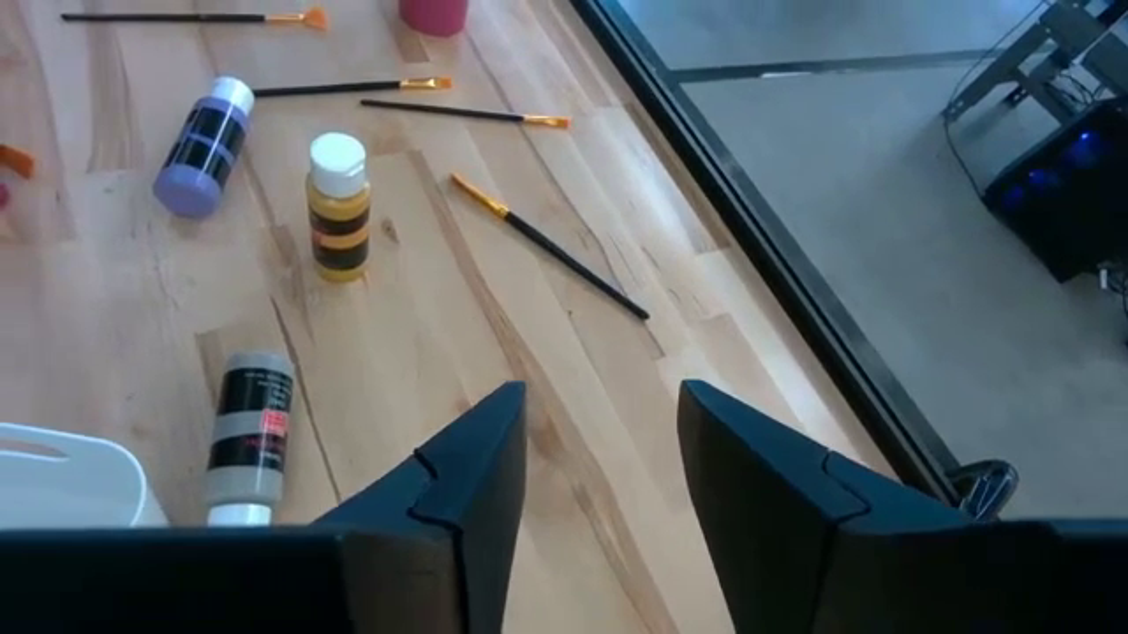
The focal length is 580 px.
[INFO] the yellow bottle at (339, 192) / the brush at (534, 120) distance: 23.5 cm.
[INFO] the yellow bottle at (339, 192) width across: 3.1 cm.
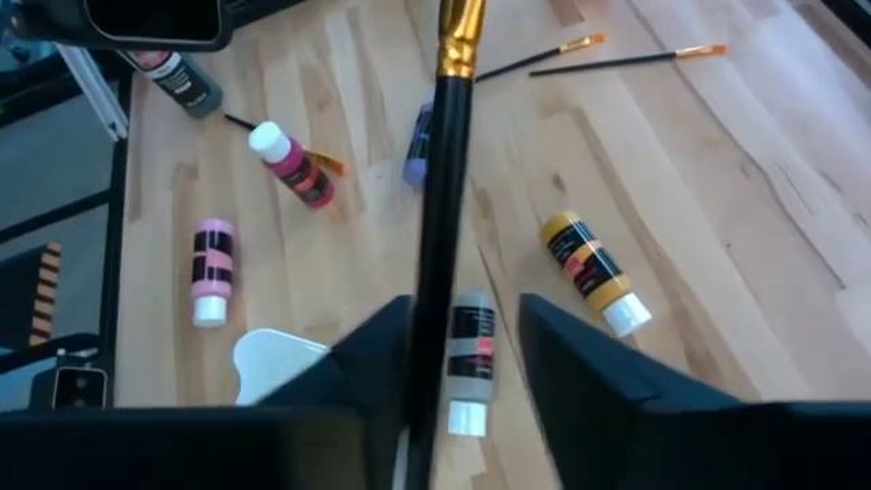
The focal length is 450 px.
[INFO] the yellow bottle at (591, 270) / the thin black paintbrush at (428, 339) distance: 25.7 cm.
